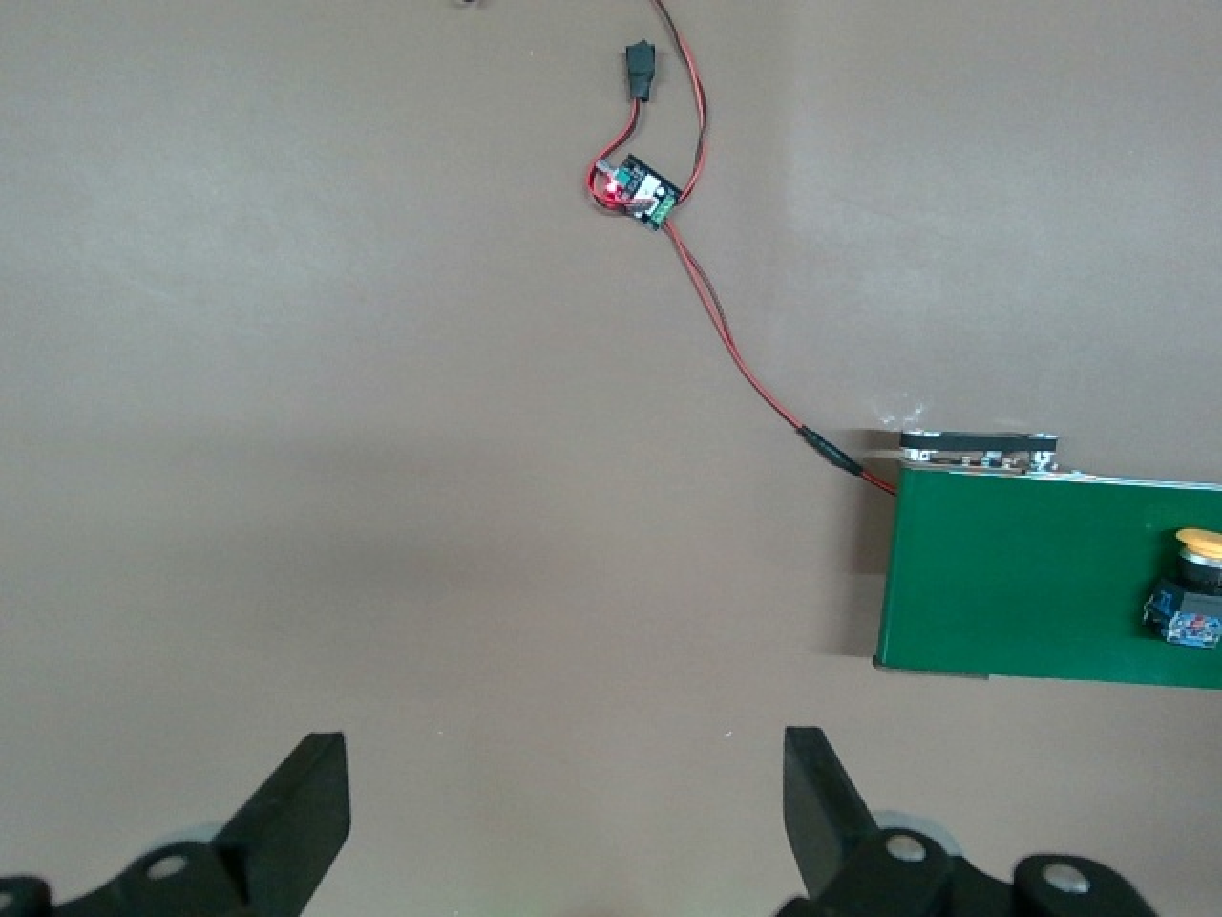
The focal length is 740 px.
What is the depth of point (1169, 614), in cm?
51.0
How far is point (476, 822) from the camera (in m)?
0.661
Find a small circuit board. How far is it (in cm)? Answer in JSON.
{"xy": [652, 195], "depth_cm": 54.7}
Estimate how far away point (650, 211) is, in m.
0.549
